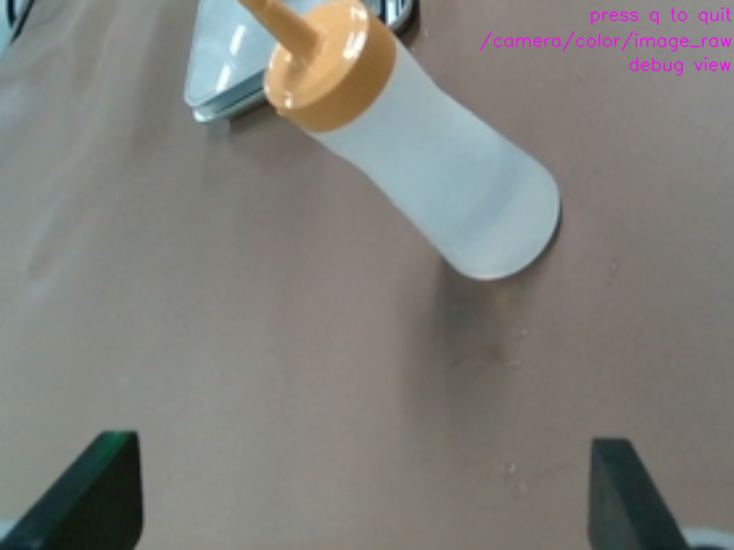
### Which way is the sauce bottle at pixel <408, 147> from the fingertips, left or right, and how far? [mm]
7 mm to the right.

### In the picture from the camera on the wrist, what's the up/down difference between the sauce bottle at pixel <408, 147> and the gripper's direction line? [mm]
Just 53 mm up.

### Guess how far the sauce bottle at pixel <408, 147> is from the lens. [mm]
Roughly 309 mm from the viewpoint.

